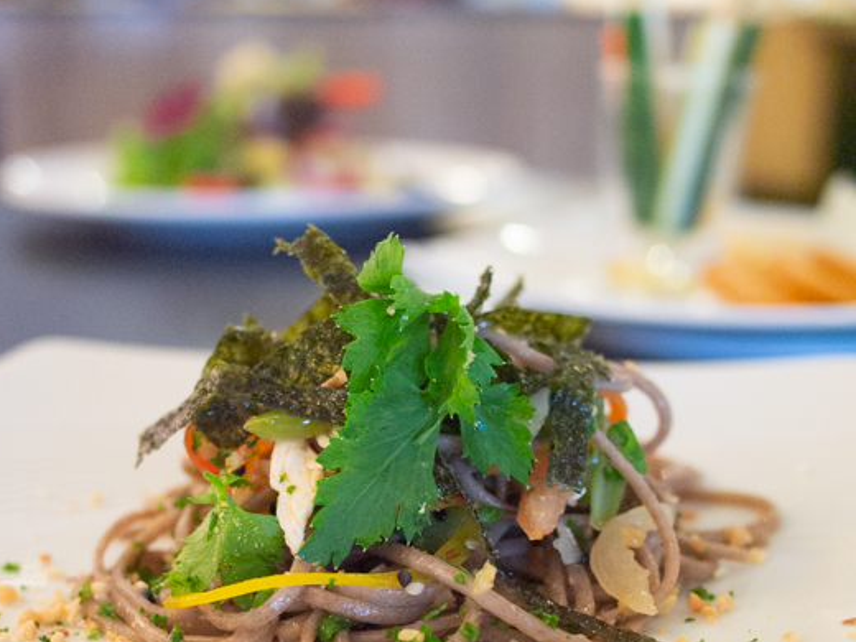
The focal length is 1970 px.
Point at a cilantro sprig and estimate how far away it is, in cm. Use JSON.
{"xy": [410, 412], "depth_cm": 40.2}
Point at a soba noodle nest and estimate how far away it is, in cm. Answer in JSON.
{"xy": [441, 590], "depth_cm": 42.3}
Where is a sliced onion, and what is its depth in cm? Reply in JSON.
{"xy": [624, 560], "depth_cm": 42.6}
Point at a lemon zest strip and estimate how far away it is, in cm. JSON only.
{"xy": [285, 581], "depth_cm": 40.4}
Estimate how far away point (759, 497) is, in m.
0.475
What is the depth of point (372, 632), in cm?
41.5
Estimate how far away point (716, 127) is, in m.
0.708
